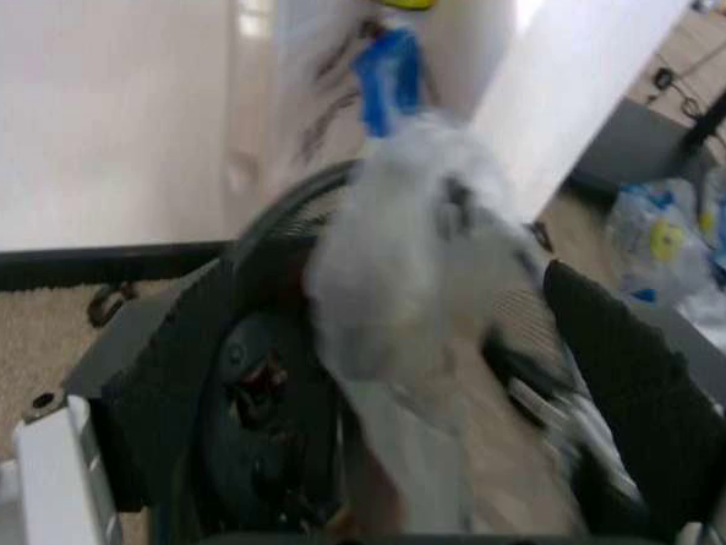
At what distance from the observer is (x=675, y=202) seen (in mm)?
872

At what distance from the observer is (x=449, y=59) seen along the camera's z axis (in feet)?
1.151

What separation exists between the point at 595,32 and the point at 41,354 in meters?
0.716

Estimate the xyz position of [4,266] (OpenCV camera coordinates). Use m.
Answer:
(-0.400, -0.005, 0.431)

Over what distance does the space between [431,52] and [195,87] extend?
22.7 centimetres

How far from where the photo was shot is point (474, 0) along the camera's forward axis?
0.315 metres

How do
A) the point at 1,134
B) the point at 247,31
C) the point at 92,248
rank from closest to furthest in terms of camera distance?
the point at 247,31 → the point at 1,134 → the point at 92,248

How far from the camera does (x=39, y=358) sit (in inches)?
17.45

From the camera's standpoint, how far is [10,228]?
0.404 m

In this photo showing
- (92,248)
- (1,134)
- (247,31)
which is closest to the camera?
(247,31)

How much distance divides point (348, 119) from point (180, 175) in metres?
0.190

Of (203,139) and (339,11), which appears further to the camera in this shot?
(203,139)

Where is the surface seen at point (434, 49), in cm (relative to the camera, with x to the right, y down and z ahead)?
(6.7, -15.6, 37.3)

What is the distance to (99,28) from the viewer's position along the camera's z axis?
32.4 centimetres

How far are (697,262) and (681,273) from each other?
30 millimetres

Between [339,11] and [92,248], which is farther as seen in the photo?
[92,248]

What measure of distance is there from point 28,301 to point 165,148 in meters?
0.237

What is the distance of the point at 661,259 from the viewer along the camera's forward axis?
867 mm

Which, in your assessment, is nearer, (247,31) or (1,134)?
(247,31)

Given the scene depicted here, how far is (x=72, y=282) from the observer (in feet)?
1.567

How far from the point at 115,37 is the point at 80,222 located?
6.88 inches

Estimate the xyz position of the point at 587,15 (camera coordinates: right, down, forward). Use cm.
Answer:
(26.2, -22.5, 46.7)

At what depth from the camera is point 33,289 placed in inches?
18.36
